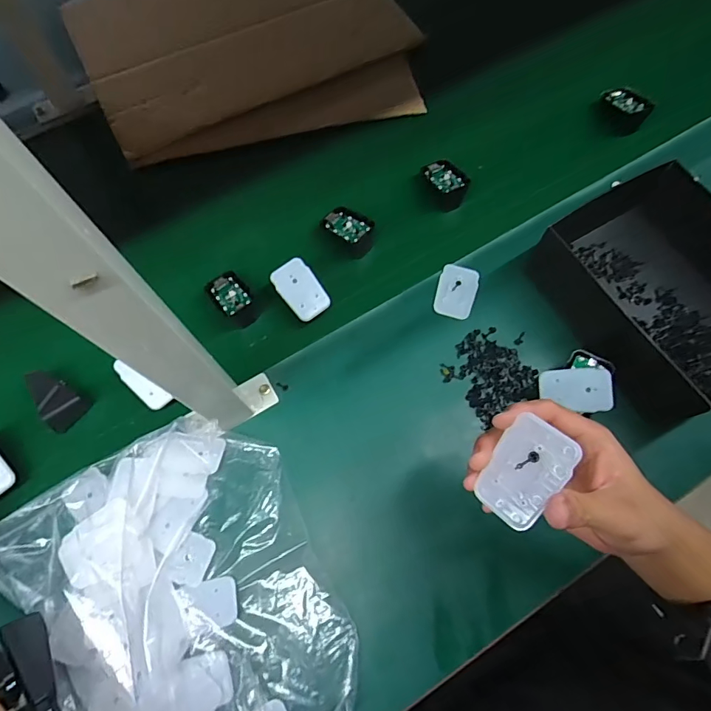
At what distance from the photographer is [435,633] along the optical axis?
425 mm

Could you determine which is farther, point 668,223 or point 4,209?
point 668,223

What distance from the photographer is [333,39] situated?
67.1 centimetres

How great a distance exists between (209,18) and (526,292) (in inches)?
25.54

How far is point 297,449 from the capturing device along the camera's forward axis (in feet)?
1.580

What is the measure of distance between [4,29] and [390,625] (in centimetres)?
83.0

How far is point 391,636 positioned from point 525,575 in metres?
0.137

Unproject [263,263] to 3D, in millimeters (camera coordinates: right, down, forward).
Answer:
(-119, -119, 576)

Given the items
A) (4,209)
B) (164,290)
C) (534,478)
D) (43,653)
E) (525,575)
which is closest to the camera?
(4,209)

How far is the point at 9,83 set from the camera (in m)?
0.686

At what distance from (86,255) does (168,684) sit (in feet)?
1.257

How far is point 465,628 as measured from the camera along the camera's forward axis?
42.4cm

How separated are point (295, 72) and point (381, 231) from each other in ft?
0.928

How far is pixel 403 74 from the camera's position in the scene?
0.672 meters

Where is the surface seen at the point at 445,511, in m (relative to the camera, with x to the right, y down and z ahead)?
(0.092, 0.159, 0.460)

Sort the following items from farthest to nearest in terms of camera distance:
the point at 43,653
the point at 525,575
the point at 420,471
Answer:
the point at 420,471, the point at 525,575, the point at 43,653

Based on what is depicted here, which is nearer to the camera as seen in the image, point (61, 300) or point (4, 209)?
point (4, 209)

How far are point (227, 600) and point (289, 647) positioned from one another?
0.234ft

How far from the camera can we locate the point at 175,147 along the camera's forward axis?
0.633 meters

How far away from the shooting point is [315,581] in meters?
0.434

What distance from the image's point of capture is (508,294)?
549 millimetres

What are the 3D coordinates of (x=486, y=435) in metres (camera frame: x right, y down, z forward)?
(0.088, 0.054, 0.305)

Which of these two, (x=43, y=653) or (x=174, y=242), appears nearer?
(x=43, y=653)
